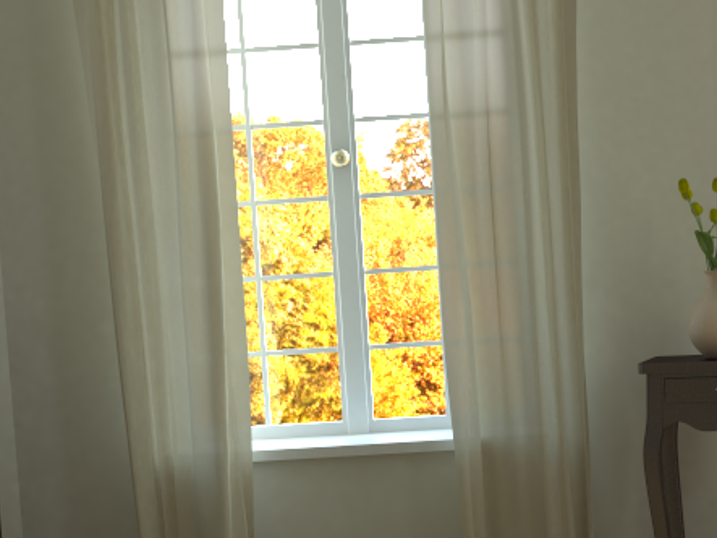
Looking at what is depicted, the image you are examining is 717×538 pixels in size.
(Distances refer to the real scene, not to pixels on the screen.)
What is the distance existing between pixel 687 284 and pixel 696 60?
0.79m

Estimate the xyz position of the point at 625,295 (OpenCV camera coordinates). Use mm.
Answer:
(963, 97, 5164)

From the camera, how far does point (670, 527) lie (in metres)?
5.01

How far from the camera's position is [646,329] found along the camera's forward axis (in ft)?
16.9

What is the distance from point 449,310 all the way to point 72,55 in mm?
1649

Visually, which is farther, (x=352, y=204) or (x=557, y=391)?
(x=352, y=204)

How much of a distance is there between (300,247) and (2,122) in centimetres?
119

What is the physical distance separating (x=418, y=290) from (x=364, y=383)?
16.1 inches

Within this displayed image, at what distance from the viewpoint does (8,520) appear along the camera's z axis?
207 inches

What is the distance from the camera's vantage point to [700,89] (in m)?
5.15

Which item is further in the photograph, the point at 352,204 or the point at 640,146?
the point at 352,204

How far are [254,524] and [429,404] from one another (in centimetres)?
83

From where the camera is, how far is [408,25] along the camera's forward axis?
18.1 ft

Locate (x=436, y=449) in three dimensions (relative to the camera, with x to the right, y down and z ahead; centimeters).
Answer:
(28, 65, 515)

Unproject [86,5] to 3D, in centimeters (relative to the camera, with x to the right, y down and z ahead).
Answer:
(-94, -91, 505)

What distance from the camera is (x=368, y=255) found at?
18.1 feet

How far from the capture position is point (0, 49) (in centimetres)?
528

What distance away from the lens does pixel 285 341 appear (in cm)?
555

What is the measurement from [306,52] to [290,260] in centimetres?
79

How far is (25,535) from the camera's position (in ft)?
17.3
